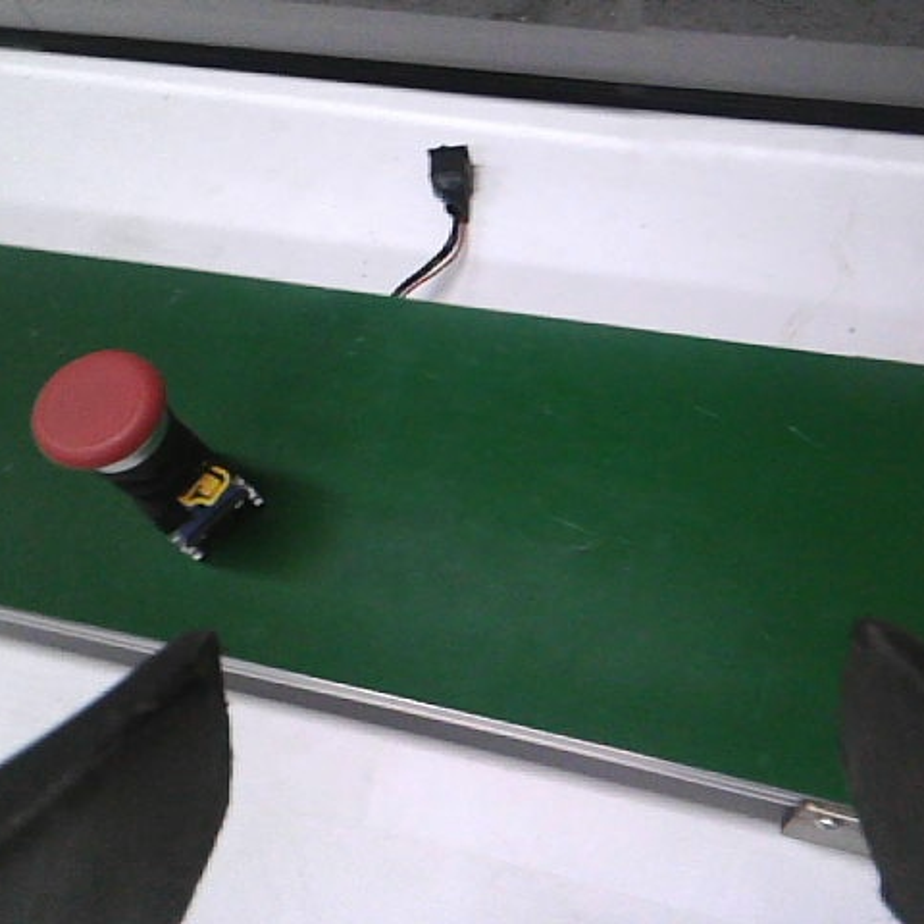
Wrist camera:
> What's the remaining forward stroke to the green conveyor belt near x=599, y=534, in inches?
7.2
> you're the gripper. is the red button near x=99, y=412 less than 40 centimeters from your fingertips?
yes
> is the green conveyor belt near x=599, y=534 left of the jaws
no
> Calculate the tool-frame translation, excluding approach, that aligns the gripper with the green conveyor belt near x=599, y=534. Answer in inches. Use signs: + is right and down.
0.7, 2.7
